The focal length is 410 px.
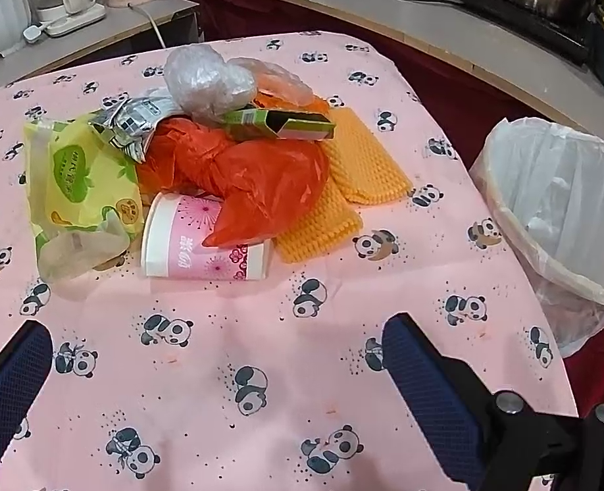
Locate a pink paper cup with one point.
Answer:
(198,233)

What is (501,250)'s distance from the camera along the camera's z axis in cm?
31.8

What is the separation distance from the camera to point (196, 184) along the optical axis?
0.289 meters

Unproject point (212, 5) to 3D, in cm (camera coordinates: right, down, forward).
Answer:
(-19.9, -58.7, 85.1)

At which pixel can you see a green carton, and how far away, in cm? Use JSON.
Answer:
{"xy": [279, 124], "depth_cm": 26.3}

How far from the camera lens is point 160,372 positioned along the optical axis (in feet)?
0.820

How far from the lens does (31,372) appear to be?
0.085 metres

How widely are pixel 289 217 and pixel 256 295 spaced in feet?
0.237

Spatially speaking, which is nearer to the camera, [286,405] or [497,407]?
[497,407]

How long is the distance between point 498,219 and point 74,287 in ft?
1.200

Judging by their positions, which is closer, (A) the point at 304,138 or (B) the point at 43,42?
(A) the point at 304,138

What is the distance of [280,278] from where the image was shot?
0.304 meters

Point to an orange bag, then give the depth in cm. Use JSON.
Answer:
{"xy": [259, 182], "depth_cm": 24.4}

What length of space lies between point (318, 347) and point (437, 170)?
0.699 ft

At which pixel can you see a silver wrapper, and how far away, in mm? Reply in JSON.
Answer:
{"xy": [127, 120], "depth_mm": 275}

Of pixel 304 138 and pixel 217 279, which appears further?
pixel 217 279

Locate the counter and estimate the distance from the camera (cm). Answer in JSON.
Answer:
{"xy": [213, 432], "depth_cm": 22.9}

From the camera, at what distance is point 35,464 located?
19.7cm

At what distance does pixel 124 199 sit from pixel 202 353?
0.421 ft

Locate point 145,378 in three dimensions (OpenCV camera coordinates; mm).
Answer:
(-100, 91, 246)

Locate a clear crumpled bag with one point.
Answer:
[206,83]

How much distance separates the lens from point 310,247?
1.009 ft

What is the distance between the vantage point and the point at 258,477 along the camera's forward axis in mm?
214
